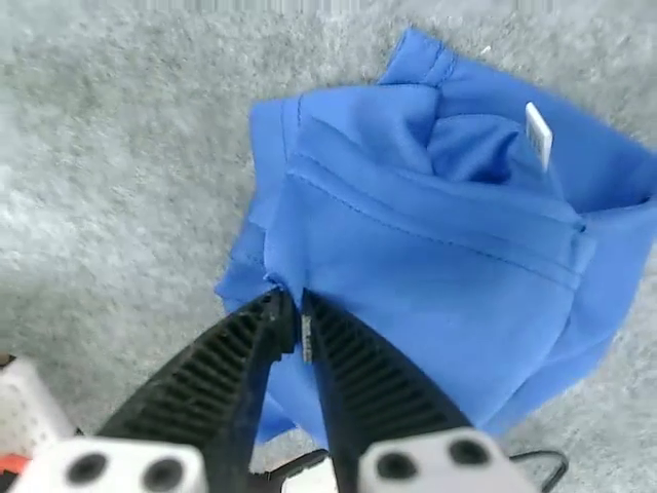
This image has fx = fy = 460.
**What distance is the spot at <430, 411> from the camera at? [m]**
0.090 m, roughly.

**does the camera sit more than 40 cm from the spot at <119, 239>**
No.

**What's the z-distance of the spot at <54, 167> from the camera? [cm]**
Roughly 18.9 cm.

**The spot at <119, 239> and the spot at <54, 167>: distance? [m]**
About 0.038 m apart.

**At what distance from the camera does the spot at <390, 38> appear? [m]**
Roughly 0.158 m from the viewpoint.

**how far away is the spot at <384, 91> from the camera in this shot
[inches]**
6.3 in or so.

